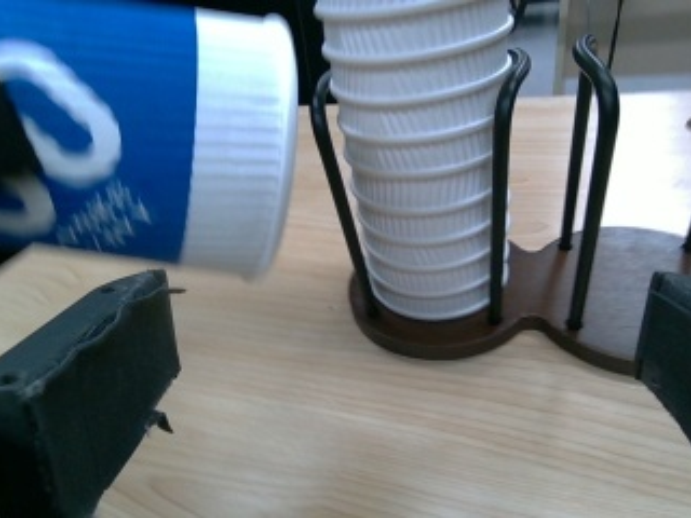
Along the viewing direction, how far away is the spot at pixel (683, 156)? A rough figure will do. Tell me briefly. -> Somewhere near 35 cm.
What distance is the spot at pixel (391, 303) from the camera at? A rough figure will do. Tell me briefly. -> About 25 cm.
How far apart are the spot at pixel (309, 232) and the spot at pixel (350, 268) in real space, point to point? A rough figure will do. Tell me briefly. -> roughly 6 cm
